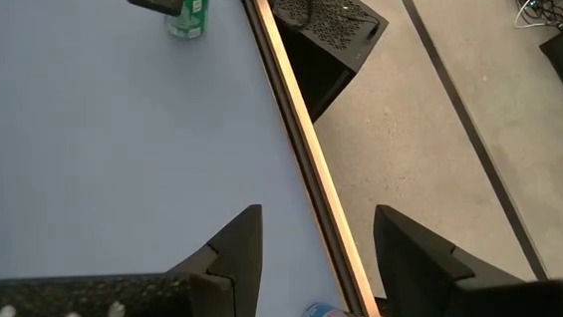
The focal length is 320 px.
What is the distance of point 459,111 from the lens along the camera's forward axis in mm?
1816

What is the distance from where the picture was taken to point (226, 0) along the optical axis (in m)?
0.56

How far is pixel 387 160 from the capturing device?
1587mm

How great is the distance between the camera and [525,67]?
2.08 m

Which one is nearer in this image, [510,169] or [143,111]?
[143,111]

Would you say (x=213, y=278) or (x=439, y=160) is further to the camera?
(x=439, y=160)

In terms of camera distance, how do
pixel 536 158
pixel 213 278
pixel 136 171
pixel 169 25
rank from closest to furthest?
pixel 213 278
pixel 136 171
pixel 169 25
pixel 536 158

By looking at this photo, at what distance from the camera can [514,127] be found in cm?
189.5

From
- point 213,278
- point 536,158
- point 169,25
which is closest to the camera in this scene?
point 213,278

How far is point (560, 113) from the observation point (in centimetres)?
204.3

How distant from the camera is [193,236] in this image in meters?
0.45

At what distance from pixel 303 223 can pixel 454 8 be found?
7.233ft

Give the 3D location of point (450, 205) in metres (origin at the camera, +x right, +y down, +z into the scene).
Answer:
(0.860, 0.241, 1.605)

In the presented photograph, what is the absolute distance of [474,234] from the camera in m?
1.59

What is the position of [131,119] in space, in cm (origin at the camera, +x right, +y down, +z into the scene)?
(-21.3, -5.6, 46.6)

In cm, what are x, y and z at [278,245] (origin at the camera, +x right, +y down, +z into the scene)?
(-0.4, 12.7, 47.0)

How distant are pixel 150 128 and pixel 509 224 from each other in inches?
74.46

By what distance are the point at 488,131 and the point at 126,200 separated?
1995 mm

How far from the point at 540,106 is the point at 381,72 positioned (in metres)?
1.16

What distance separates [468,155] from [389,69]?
0.64 metres

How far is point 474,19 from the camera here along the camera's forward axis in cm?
209.3

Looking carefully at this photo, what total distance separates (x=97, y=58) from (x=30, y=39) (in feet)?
0.28

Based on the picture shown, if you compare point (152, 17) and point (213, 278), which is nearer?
point (213, 278)
